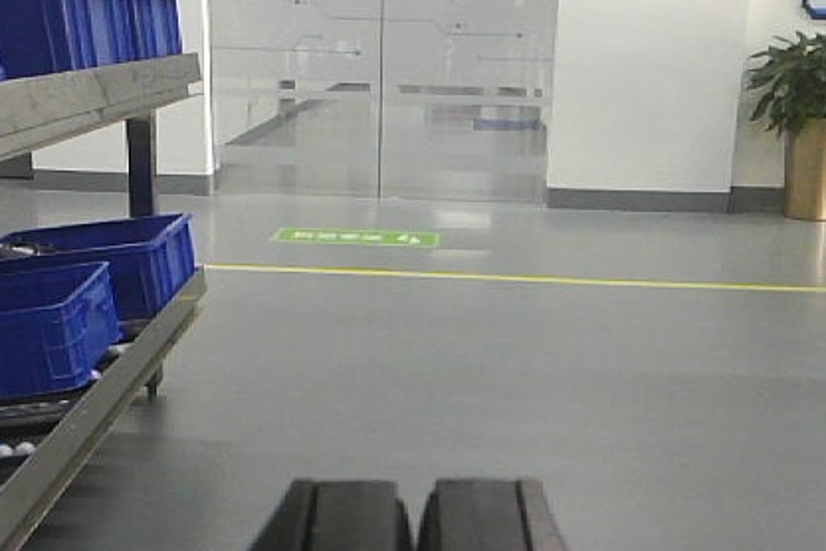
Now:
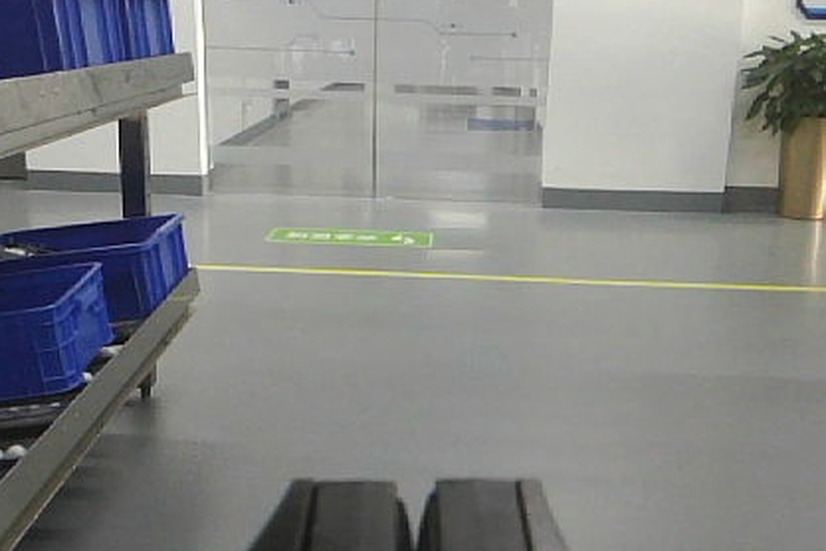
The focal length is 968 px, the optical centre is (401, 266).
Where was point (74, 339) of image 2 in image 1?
[82, 338]
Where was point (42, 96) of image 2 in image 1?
[51, 95]
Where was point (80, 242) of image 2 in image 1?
[87, 241]
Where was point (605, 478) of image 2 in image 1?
[609, 477]
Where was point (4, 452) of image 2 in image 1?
[14, 449]
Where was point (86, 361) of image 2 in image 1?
[94, 359]
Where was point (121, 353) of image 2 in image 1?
[129, 352]
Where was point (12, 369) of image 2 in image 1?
[21, 367]
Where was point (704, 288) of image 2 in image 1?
[709, 288]
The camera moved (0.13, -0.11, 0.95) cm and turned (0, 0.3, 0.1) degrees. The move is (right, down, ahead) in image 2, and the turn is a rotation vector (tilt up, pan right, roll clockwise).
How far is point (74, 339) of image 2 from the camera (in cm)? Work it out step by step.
Same point in image 1: (82, 338)
Lens distortion: small
Without the rotation = (82, 338) rotated by (0, -0.3, -0.1) degrees = (76, 339)
Shift in x = 76 − 74 = 2 px, too small to triangulate
Depth ≈ 172.8 cm
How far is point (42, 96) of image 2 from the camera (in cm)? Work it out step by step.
Same point in image 1: (51, 95)
Lens distortion: small
Without the rotation = (51, 95) rotated by (0, -0.3, -0.1) degrees = (45, 95)
Shift in x = 45 − 42 = 3 px, too small to triangulate
Depth ≈ 144.1 cm
